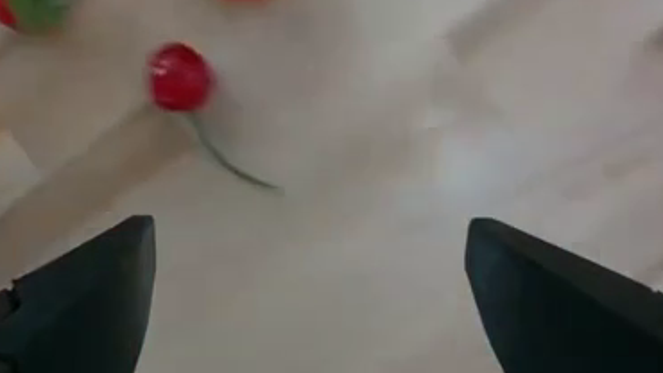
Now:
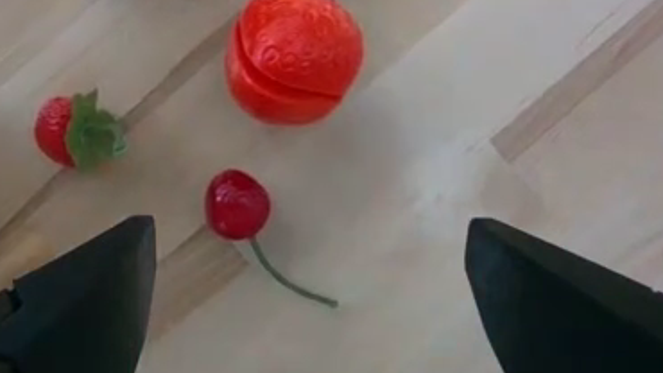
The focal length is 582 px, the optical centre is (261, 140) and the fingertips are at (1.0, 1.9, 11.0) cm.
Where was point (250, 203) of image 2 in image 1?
[193, 77]
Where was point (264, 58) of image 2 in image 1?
out of view
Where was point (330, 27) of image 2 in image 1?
out of view
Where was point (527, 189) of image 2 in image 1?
[478, 89]
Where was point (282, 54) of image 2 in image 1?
out of view
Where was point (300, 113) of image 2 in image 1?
out of view
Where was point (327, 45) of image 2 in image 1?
out of view
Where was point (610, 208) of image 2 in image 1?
[560, 114]
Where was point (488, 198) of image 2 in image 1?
[438, 96]
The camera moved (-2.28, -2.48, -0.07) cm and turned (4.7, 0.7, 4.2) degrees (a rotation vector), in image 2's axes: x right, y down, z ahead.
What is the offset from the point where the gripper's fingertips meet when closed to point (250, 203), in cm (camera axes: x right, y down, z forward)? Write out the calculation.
In image 1: (193, 77)
Lens distortion: small
Without the rotation = (193, 77) rotated by (-4.7, -0.7, -4.2) degrees = (183, 130)
Shift in y = 130 − 203 = -73 px
Pixels from centre = 130 − 140 = -10 px
Depth = (focal length × move down − pixels from centre × move ahead) / shift = (582 × (-2.48) − (-10) × (-0.07)) / (-73) = (-1443.36 − 0.7) / (-73) = -1444.06 / (-73) = 19.8 cm
Right of the camera = (x − centre x) × depth / focal length = (250 − 261) × 19.8 / 582 = -0.4 cm
Down from the camera = (y − centre y) × depth / focal length = (203 − 140) × 19.8 / 582 = 2.1 cm
Offset = (right, down, depth) − fingertips = (-0.4, 2.1, 19.8) − (1.0, 1.9, 11.0) = (-1.4, 0.2, 8.8) cm
Between the fingers? no
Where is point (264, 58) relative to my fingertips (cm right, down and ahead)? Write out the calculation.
In image 1: out of view, so can't triangulate
Depth ≈ 17.0 cm
Right of the camera = (x − centre x) × depth / focal length = (264 − 261) × 17.0 / 582 = 0.1 cm
Down from the camera = (y − centre y) × depth / focal length = (58 − 140) × 17.0 / 582 = -2.4 cm
Offset = (right, down, depth) − fingertips = (0.1, -2.4, 17.0) − (1.0, 1.9, 11.0) = (-0.9, -4.3, 6.0) cm
Between the fingers? no
